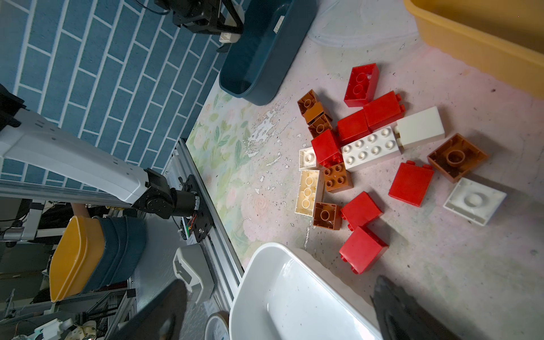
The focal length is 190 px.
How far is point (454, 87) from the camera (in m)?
0.215
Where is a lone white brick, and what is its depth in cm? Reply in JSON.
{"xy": [473, 200], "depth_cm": 17.9}
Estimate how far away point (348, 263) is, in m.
0.249
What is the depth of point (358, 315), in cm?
17.4
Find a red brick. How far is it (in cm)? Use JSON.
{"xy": [410, 183], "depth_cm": 21.0}
